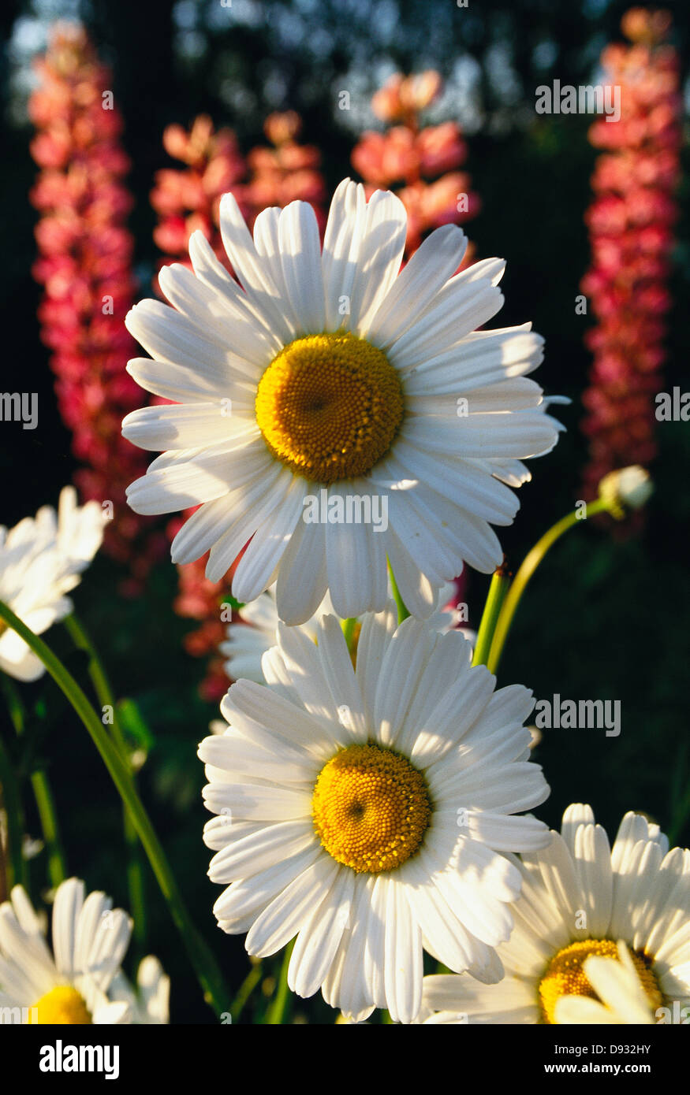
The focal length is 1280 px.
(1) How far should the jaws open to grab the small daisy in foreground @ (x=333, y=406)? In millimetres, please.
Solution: 66
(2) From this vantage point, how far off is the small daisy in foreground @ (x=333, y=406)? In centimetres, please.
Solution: 19.4
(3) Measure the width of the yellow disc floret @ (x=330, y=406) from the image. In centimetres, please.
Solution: 2.2
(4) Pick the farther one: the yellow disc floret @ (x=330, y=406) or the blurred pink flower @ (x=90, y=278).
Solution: blurred pink flower
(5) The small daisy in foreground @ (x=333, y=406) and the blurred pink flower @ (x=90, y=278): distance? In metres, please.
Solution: 0.350
